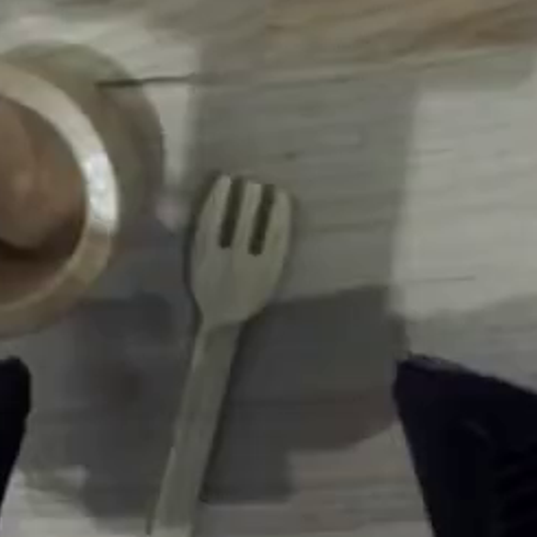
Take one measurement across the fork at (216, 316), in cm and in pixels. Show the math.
True size ≈ 11.1 cm
Opposite edges: (150, 534), (258, 182)
Size in the image = √((258 − 150)² + (534 − 182)²) = 368 px
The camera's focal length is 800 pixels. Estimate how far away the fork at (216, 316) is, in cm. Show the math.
Depth = focal length × true size ÷ size in the image = 800 × 11.1 ÷ 368 = 24.1 cm
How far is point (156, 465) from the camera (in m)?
0.24
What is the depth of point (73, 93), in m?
0.17
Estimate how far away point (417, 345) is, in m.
0.23
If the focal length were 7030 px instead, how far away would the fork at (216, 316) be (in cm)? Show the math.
Depth = focal length × true size ÷ size in the image = 7030 × 11.1 ÷ 368 = 212.0 cm
